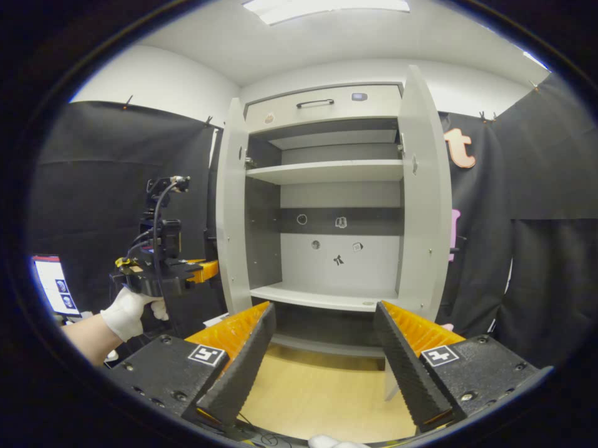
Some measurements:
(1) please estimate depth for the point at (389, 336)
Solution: About 97mm.
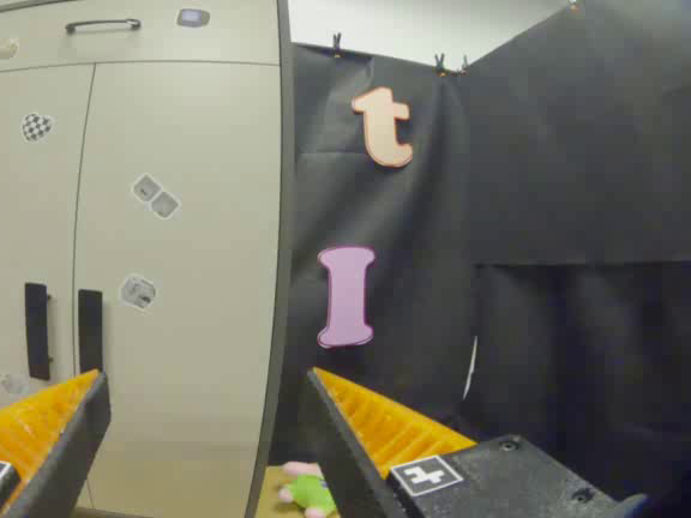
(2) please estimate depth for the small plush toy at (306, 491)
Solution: About 680mm.
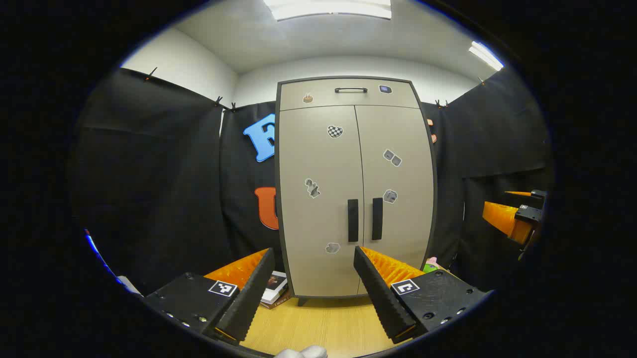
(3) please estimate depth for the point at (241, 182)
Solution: About 951mm.
